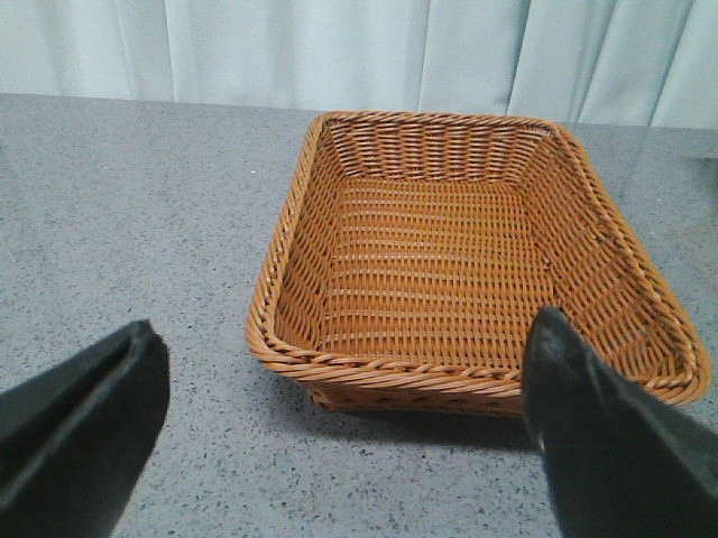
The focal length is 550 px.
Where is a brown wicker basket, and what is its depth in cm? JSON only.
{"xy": [449, 369], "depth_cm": 26.9}
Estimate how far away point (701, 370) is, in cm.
27.6
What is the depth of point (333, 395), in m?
0.30
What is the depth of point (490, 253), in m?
0.44
